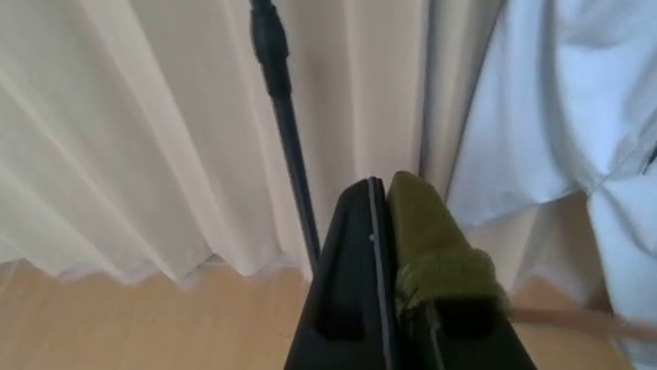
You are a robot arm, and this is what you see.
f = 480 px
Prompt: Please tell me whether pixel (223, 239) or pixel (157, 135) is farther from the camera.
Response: Pixel (223, 239) is further.

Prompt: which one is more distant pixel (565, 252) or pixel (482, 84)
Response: Pixel (565, 252) is more distant.

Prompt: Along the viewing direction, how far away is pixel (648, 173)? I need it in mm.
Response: Approximately 536 mm.

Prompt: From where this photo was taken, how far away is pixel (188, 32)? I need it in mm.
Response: 695 mm, roughly.

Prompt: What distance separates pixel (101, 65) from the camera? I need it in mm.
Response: Roughly 793 mm from the viewpoint.

